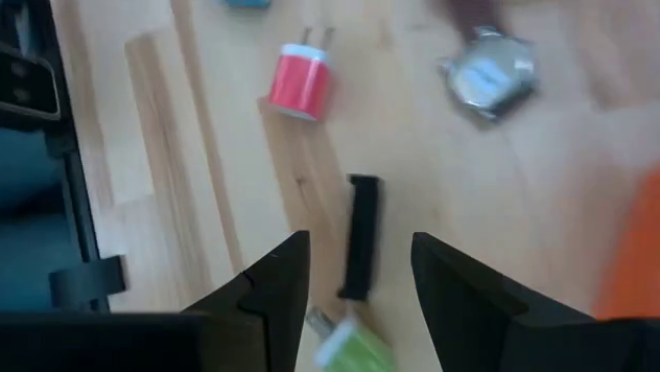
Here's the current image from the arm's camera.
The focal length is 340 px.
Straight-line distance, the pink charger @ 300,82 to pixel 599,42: 15.8 centimeters.
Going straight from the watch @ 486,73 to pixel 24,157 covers 32.1 centimeters.
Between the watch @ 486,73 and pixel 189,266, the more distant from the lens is pixel 189,266.
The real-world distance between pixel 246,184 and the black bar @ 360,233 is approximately 7.8 centimeters.
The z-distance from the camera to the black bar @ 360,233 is 19.4 centimeters.
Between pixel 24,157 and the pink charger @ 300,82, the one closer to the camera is the pink charger @ 300,82.
